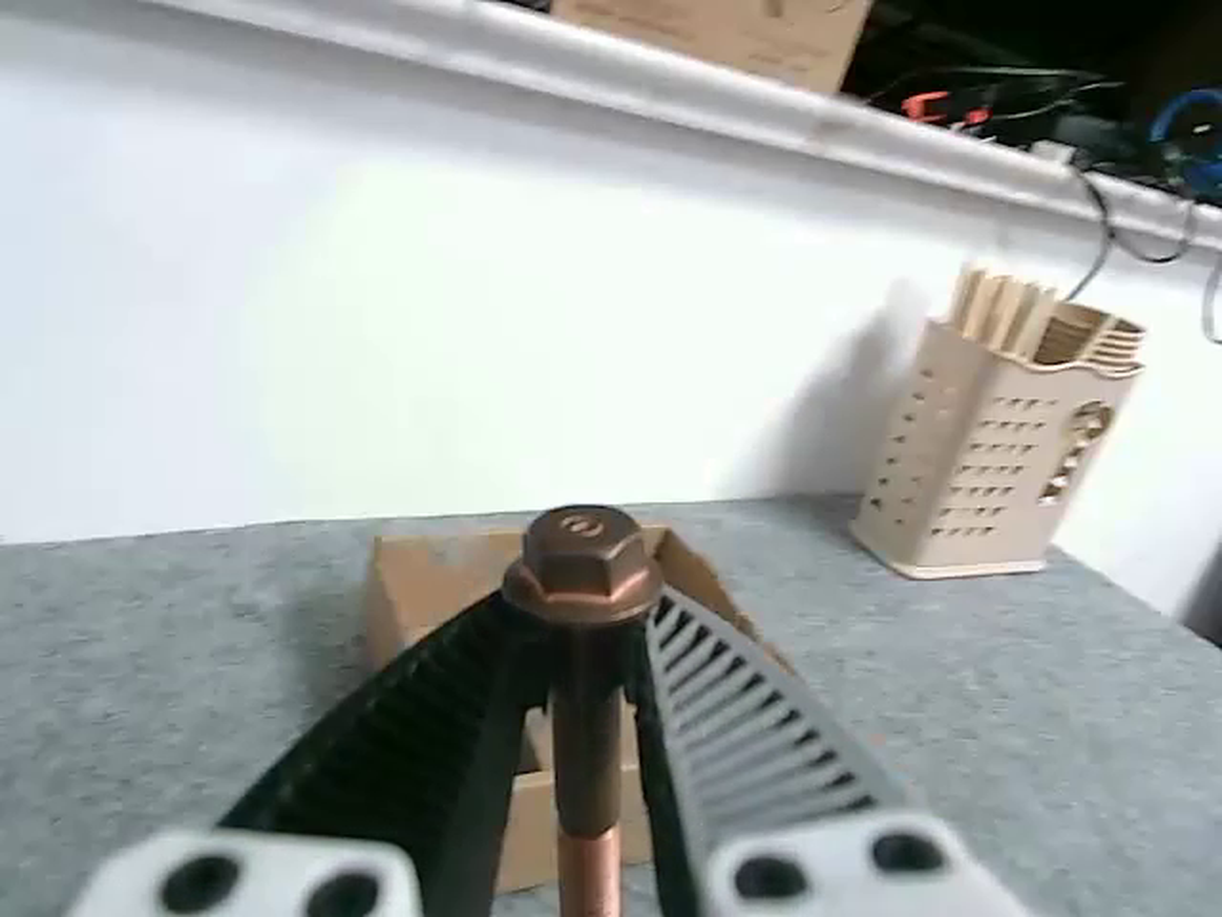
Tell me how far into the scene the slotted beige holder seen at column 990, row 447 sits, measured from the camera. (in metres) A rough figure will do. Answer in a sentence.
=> The estimated depth of the slotted beige holder seen at column 990, row 447 from the camera is 0.56 metres.
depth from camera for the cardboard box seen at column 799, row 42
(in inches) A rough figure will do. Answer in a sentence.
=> Looking through the camera, the cardboard box seen at column 799, row 42 is about 21 inches away.
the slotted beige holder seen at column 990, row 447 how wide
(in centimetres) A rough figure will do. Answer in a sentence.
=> The slotted beige holder seen at column 990, row 447 has a width of 15 centimetres.
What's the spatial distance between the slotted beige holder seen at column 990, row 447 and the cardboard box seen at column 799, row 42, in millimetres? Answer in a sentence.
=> The straight-line distance between the slotted beige holder seen at column 990, row 447 and the cardboard box seen at column 799, row 42 is 285 millimetres.
